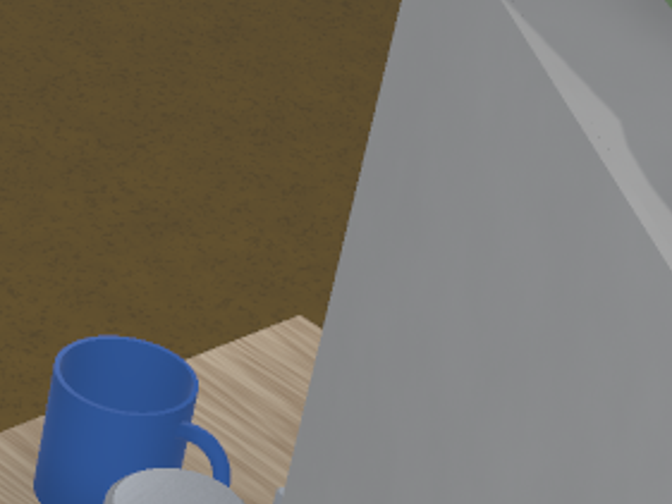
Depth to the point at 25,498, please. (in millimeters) Somewhere near 1373 millimeters.
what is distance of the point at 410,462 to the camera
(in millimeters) I'd say 804 millimeters.
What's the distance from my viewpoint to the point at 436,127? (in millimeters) It's about 802 millimeters away.
